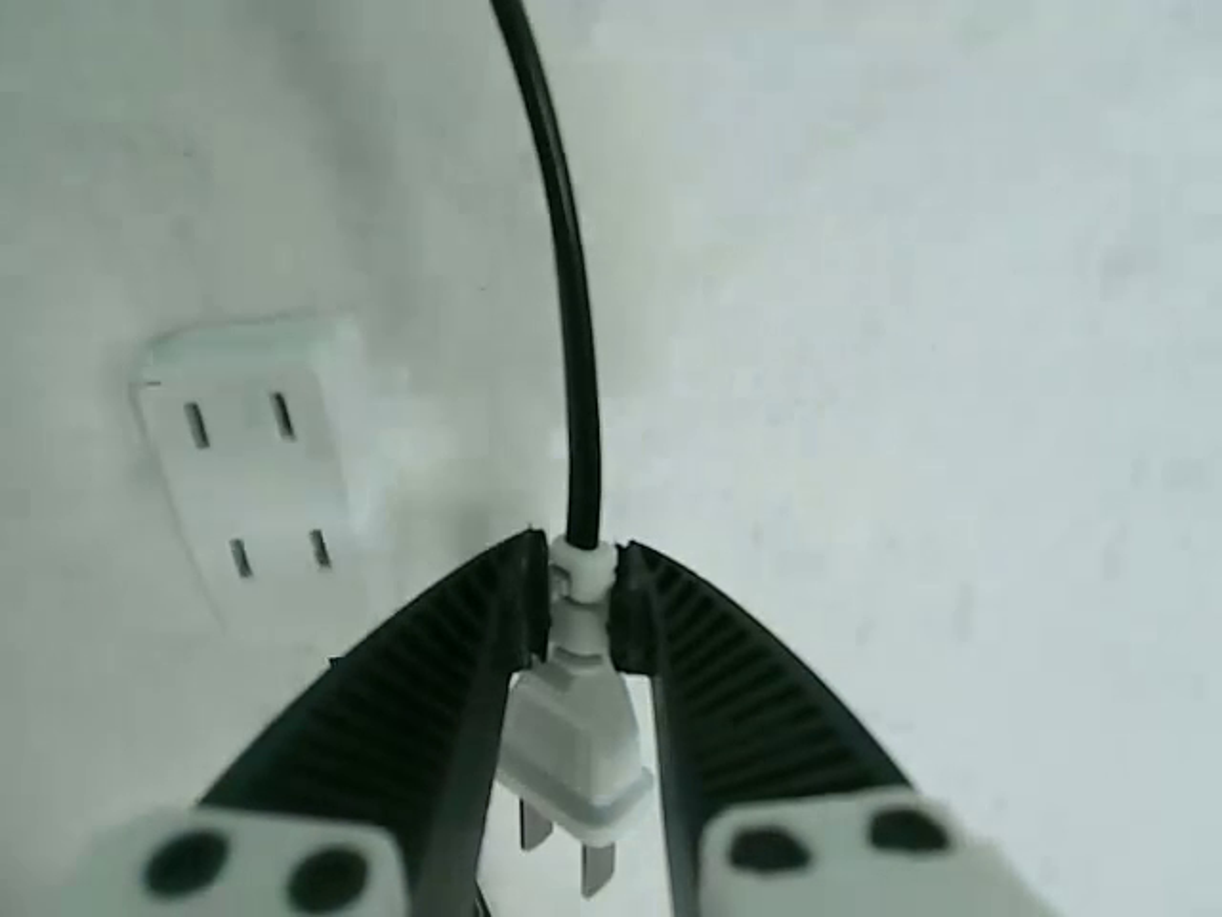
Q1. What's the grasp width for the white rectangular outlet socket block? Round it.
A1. 4 cm

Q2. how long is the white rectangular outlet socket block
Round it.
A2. 6 cm

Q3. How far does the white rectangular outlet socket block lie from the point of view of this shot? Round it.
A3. 15 cm

